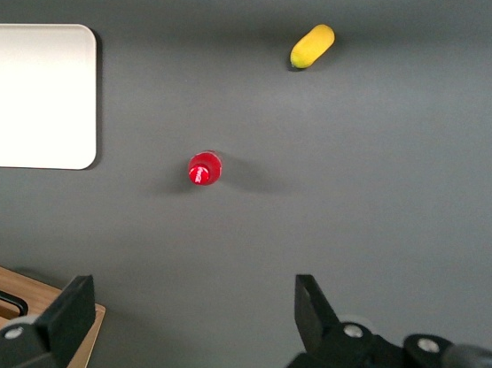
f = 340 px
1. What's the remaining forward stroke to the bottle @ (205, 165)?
Approx. 12.5 inches.
